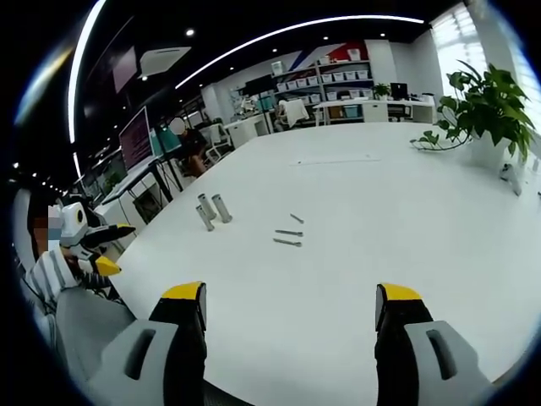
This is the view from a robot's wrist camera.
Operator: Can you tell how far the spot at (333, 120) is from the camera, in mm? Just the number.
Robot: 4511
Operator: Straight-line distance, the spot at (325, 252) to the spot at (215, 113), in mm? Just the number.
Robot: 6310
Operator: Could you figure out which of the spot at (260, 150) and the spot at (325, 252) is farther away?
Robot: spot at (260, 150)
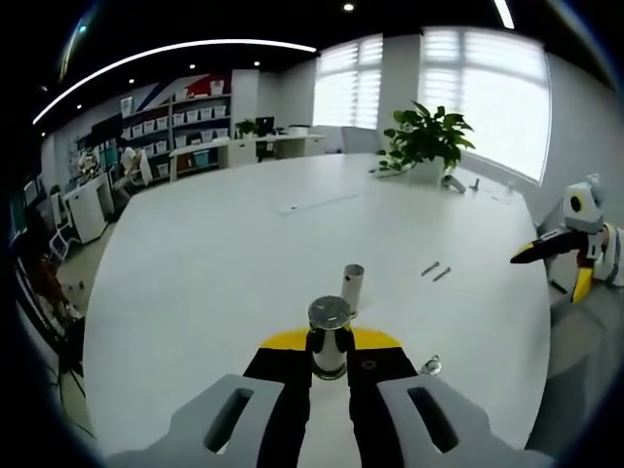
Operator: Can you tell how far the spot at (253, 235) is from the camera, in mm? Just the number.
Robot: 362
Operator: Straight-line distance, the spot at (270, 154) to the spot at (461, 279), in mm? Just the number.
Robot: 4074
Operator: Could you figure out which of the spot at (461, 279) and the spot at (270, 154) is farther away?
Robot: spot at (270, 154)
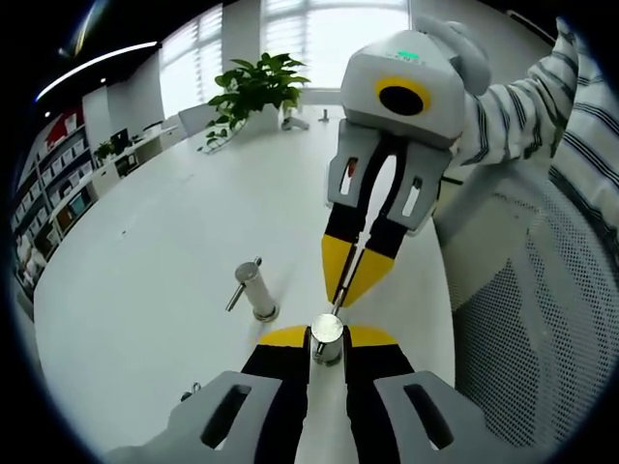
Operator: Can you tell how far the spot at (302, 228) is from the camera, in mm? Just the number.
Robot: 283
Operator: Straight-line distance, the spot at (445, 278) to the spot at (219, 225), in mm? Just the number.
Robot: 327
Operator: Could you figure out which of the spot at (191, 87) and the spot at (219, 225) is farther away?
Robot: spot at (191, 87)
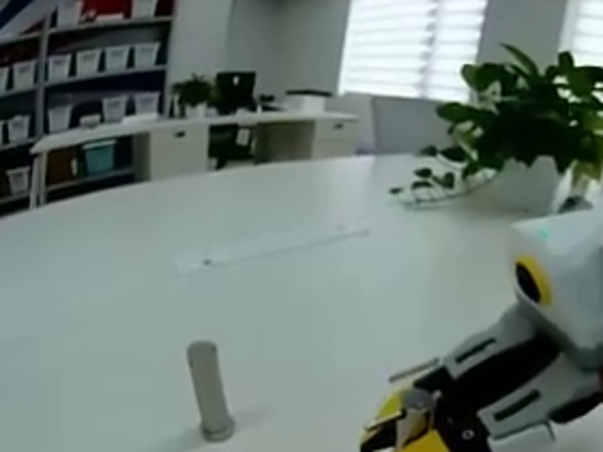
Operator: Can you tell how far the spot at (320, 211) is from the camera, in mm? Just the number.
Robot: 790
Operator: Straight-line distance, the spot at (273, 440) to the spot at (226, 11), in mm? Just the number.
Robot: 5854
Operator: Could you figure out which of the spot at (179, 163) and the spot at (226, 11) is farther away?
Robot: spot at (226, 11)
